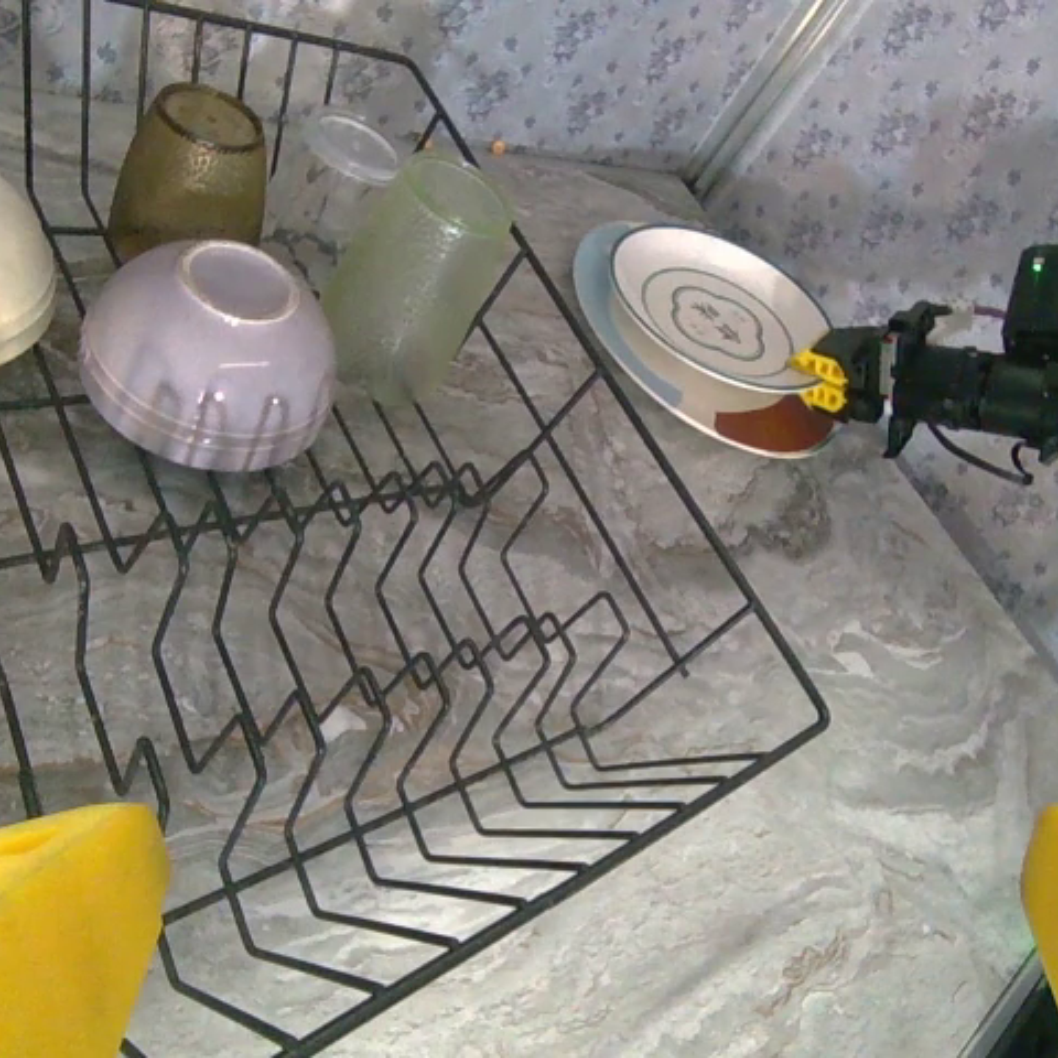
Q: Between the lilac bowl @ <206, 342> and the image centre, which has the larger pixel x-coordinate, the object or the centre?
A: The centre.
Q: In the picture, is moving to the top plate @ <726, 309> from the centre a move towards or away from the left edge?
A: Away from.
